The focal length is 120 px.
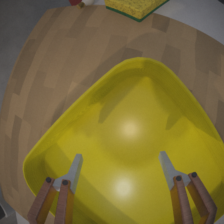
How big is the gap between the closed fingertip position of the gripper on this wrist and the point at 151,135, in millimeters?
45

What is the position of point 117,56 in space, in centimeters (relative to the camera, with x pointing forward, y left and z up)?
(13.9, -0.6, 7.1)

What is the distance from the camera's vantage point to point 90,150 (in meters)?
0.13

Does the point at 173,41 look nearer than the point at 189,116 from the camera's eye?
No

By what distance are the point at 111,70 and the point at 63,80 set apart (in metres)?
0.09

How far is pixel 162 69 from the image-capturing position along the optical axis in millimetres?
92

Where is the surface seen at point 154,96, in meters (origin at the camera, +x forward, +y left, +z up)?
(0.127, -0.048, 0.018)

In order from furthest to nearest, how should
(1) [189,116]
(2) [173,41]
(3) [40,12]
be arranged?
1. (3) [40,12]
2. (2) [173,41]
3. (1) [189,116]

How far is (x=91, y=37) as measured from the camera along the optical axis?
0.15 metres

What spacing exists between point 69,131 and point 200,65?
0.20m

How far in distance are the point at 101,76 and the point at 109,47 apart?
0.143 feet

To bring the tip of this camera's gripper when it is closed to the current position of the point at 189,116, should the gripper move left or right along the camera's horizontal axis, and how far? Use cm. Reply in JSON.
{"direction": "right", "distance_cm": 7.4}

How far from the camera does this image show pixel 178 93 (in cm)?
9.7

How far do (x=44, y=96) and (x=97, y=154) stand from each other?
109 mm

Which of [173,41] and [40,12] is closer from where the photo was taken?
[173,41]

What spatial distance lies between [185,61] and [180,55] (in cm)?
1.1

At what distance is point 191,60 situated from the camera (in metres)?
0.12

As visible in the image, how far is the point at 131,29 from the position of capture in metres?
0.14

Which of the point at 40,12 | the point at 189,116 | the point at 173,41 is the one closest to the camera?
the point at 189,116

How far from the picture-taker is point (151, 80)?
12.9cm

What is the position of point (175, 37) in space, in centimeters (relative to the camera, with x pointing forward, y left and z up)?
(13.0, -9.0, 10.8)

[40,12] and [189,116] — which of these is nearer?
[189,116]

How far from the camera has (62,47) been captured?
152 millimetres

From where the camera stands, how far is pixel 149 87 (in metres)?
0.13

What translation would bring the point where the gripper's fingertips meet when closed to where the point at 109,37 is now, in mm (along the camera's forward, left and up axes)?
(38, 12, 147)

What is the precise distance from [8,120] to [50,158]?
121 millimetres
